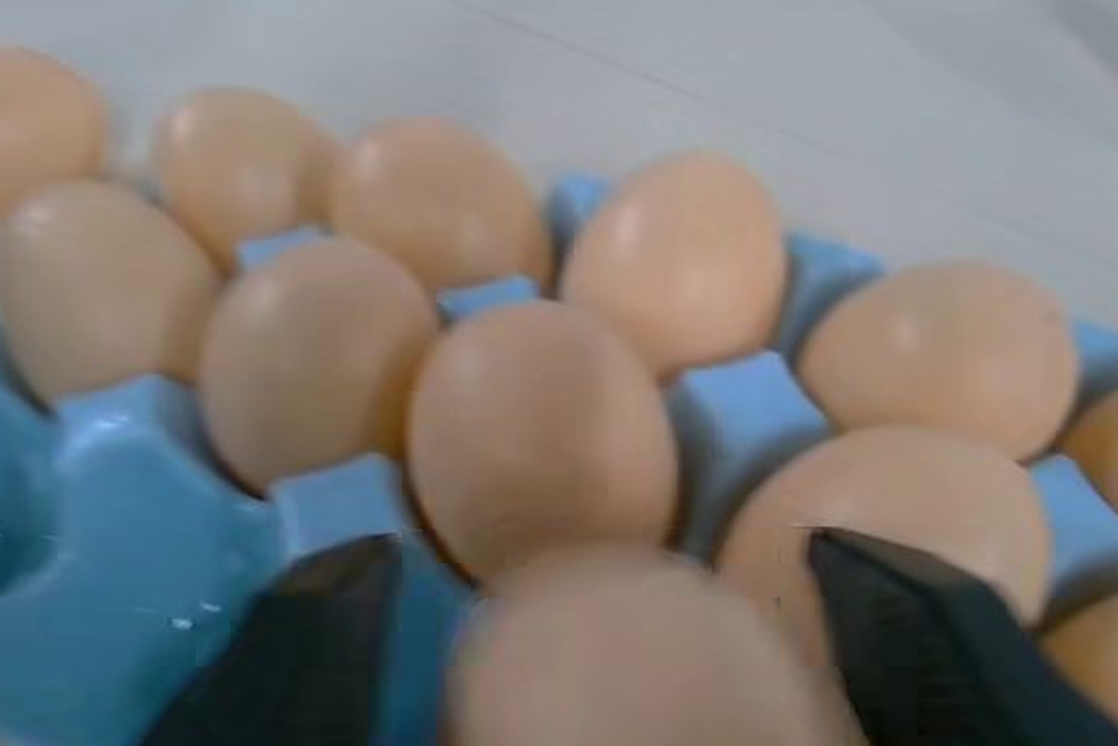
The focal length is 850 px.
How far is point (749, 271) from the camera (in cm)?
15.8
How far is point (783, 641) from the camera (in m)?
0.09
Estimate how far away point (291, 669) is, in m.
0.07
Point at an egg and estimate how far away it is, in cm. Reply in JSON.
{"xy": [949, 345], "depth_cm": 14.9}
